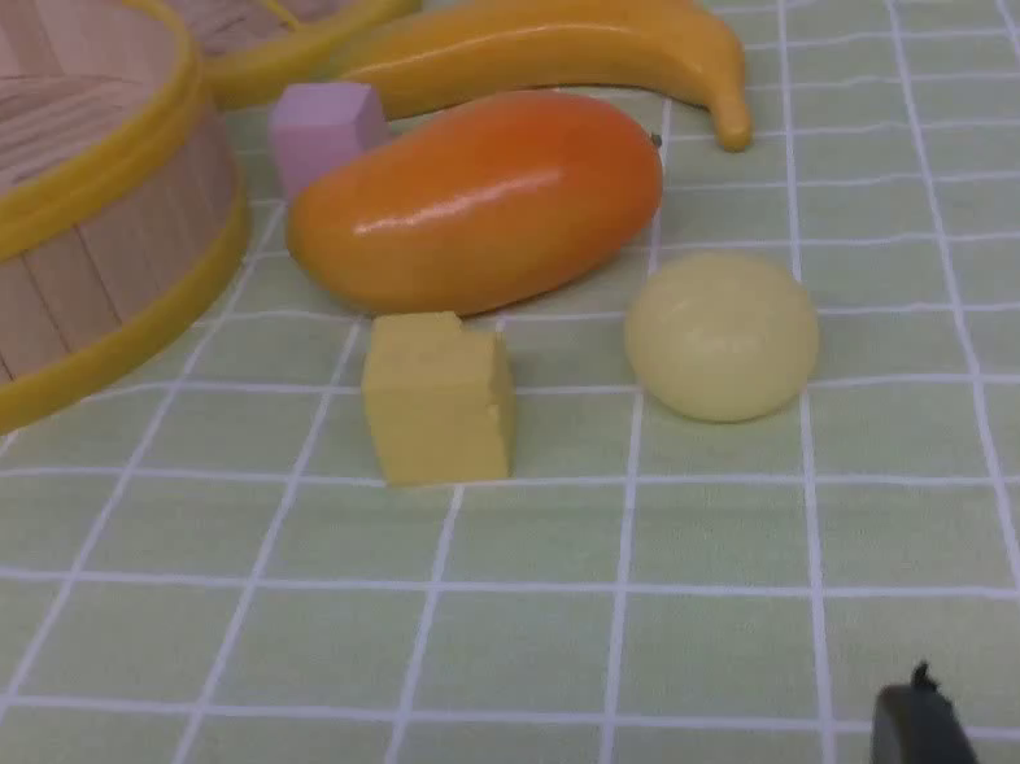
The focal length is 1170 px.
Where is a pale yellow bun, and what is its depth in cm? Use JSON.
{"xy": [722, 336], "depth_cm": 32.1}
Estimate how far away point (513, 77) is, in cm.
49.8
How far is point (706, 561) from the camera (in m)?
0.30
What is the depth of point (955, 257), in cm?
38.7
